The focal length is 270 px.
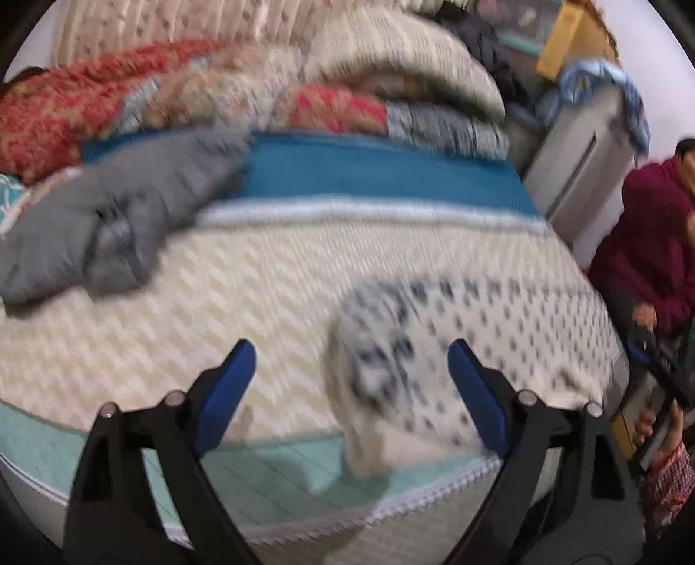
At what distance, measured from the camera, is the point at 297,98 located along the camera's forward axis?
0.516 m

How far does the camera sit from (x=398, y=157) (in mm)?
609

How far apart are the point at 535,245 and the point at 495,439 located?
1.960ft

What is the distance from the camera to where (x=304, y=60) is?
681 millimetres

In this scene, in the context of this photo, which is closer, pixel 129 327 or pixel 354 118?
pixel 129 327

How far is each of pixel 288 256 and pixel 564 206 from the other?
34.85 inches

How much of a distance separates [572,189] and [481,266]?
59.8 cm

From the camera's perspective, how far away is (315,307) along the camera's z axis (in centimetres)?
29.7

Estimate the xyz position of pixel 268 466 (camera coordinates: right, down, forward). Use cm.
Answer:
(-7.1, 16.1, 17.9)

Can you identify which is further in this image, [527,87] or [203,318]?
[527,87]

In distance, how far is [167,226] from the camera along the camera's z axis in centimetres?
28.8

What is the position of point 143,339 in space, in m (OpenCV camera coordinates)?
(-0.222, 0.066, 0.218)

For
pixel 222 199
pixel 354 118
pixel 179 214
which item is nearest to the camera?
pixel 179 214

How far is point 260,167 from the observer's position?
1.509 ft

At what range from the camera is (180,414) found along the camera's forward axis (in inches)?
2.49

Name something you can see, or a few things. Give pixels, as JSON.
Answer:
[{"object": "garment", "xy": [499, 337]}]

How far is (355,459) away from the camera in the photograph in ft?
0.630

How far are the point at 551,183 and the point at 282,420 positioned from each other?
0.985 m
